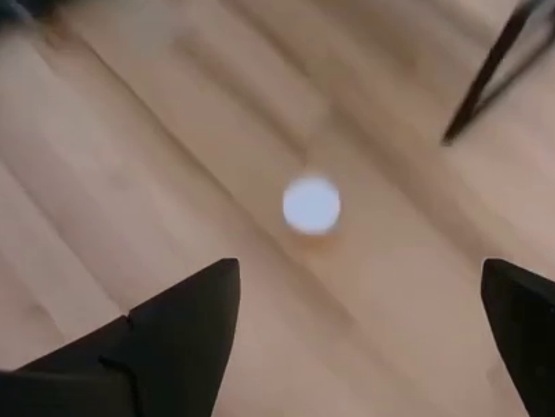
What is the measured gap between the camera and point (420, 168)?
41.7cm

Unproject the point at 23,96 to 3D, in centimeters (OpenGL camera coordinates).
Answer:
(-25.4, 11.3, -47.4)

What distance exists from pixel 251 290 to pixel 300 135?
156mm

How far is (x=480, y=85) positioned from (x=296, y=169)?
18.0cm

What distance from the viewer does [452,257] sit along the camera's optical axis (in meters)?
0.390

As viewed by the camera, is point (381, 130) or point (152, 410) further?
point (381, 130)

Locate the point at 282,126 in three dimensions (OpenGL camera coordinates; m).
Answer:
(0.007, 0.081, -0.441)

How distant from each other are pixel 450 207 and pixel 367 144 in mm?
99

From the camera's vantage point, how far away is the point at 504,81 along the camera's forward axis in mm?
436

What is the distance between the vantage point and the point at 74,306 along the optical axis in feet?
1.335

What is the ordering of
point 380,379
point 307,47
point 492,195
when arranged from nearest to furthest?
point 380,379, point 492,195, point 307,47

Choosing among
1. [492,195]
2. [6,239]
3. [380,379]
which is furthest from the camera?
[6,239]

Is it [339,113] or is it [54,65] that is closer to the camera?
[339,113]

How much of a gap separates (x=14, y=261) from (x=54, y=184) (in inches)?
3.01

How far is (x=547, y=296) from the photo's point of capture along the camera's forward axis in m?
0.078

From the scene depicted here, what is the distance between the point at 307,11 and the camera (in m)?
0.479

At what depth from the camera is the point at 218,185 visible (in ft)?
1.407

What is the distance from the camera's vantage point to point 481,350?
0.365 meters

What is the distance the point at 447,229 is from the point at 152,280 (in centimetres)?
26.9

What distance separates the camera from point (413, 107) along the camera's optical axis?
17.17 inches

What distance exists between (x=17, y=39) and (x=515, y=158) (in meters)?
0.530

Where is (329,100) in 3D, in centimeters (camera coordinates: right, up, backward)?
(5.3, 10.9, -44.6)

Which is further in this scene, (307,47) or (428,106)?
(307,47)
